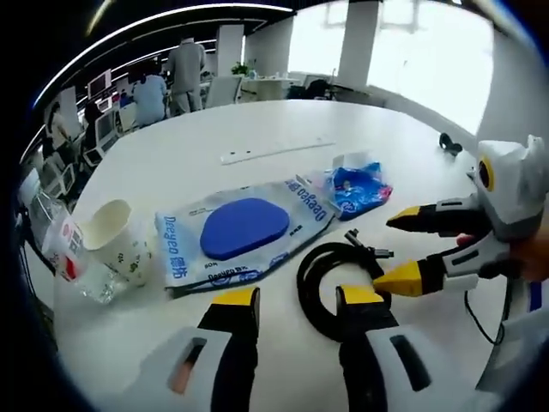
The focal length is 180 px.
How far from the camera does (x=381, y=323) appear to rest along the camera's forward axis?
2.52 inches

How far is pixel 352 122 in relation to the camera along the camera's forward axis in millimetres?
642

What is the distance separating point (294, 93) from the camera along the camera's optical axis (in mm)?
2234

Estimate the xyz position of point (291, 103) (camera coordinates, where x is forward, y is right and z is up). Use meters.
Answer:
(0.803, 0.001, 0.544)

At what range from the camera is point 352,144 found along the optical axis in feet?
1.497

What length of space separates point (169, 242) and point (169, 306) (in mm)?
73

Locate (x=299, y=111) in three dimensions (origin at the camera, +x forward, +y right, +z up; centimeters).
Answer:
(67.6, 3.7, 41.7)

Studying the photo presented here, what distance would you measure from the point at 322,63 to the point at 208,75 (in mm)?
3155

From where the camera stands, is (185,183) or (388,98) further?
(388,98)

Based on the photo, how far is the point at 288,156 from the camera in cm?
36.6

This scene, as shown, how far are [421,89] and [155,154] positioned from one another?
2.754m

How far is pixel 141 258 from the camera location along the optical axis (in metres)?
0.134

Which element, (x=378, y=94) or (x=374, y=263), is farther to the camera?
(x=378, y=94)

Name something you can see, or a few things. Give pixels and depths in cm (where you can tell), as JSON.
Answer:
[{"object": "thin white strip", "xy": [274, 151], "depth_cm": 38.0}, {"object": "coiled black cable", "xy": [330, 273]}, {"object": "big white round table", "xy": [258, 129], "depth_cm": 48.1}, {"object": "red label", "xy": [67, 249]}]

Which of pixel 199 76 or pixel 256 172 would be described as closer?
pixel 256 172

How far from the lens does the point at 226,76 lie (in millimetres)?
1233

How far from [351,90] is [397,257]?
2.585 meters

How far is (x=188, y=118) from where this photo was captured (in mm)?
591
